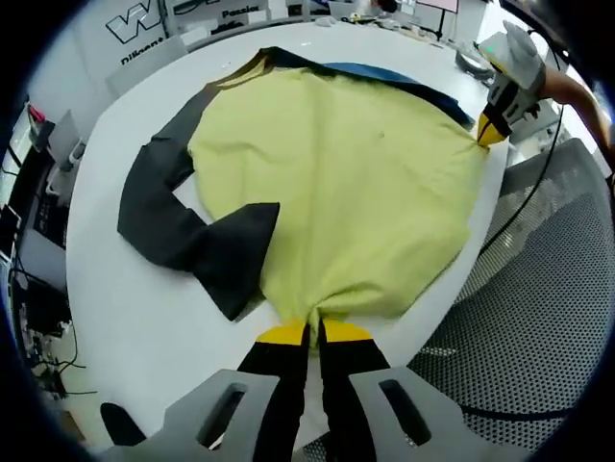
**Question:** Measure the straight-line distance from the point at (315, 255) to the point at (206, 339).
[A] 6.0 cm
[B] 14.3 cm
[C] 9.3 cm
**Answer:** C

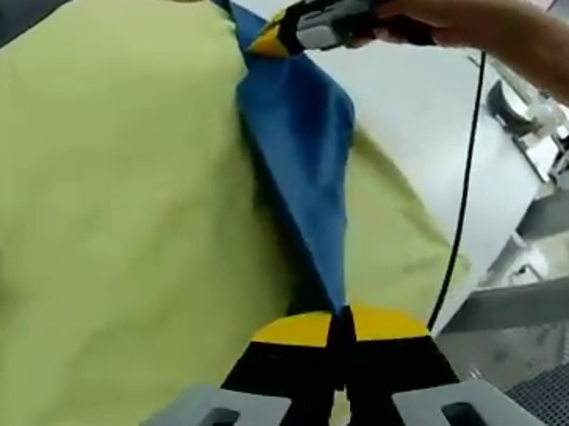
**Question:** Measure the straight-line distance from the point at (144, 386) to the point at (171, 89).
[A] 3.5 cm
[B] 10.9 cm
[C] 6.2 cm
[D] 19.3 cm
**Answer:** D

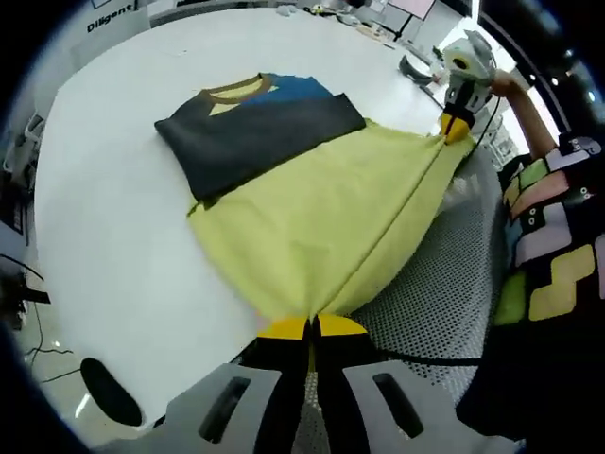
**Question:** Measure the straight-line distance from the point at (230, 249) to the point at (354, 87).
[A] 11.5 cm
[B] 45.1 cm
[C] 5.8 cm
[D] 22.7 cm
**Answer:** B

